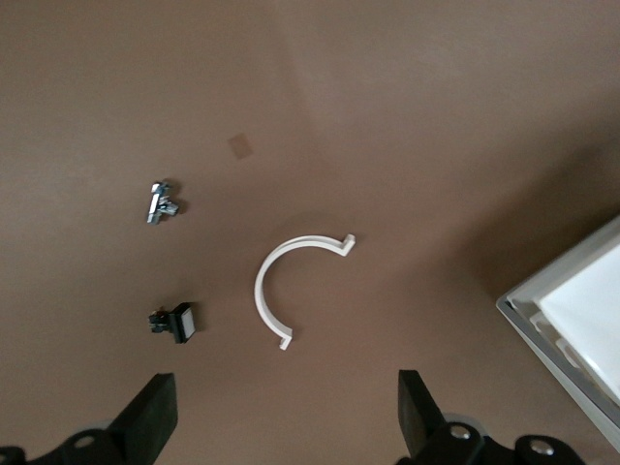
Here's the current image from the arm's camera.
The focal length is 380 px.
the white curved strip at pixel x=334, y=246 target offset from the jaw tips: right 3.9 cm, up 1.8 cm and forward 35.2 cm
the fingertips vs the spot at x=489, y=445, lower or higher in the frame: higher
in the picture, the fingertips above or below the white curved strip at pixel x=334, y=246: below
